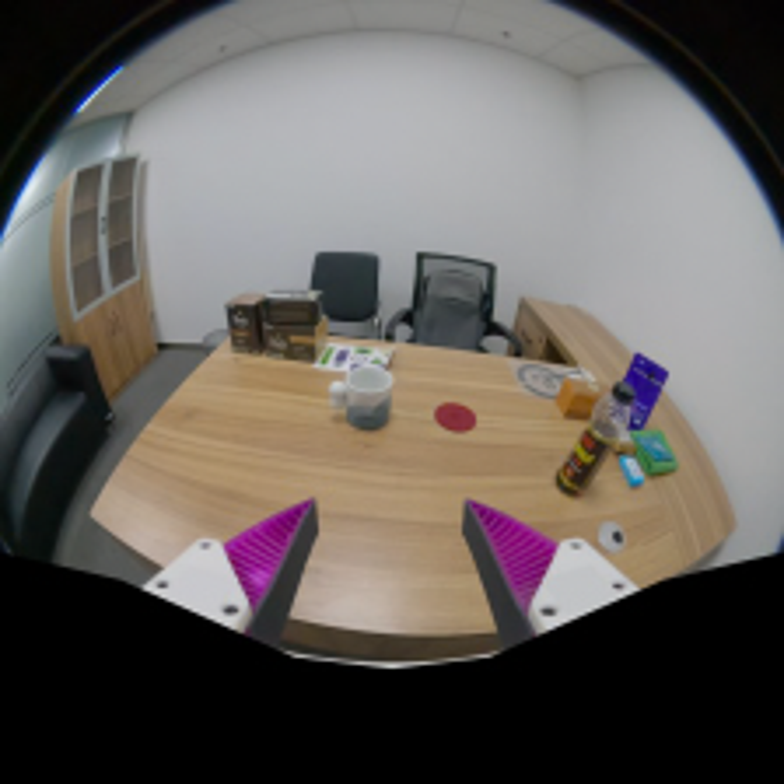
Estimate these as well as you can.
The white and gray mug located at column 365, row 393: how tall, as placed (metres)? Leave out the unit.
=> 0.095
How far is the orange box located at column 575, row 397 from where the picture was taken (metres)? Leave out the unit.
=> 0.632
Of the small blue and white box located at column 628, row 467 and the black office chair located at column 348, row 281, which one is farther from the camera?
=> black office chair
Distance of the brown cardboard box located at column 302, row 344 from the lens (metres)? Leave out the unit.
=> 0.742
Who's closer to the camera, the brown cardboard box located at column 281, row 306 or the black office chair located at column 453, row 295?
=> brown cardboard box
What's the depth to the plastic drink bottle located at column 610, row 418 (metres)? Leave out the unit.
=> 0.385
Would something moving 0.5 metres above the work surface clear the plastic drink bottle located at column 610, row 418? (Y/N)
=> Y.
